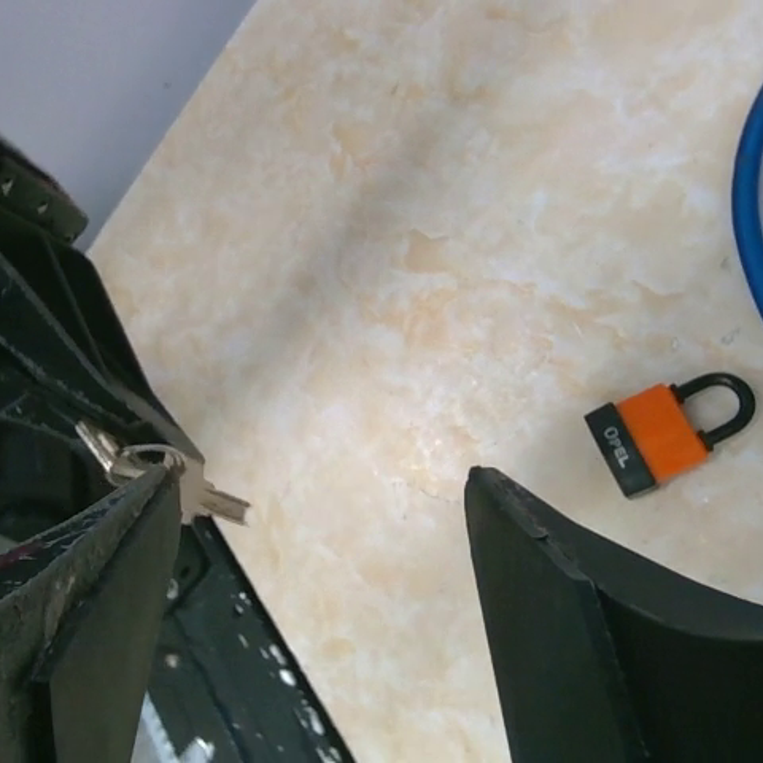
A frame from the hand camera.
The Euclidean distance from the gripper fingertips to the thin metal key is 0.070 metres.
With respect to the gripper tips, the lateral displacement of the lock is 0.151 metres right.
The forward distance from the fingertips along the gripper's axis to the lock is 0.106 metres.
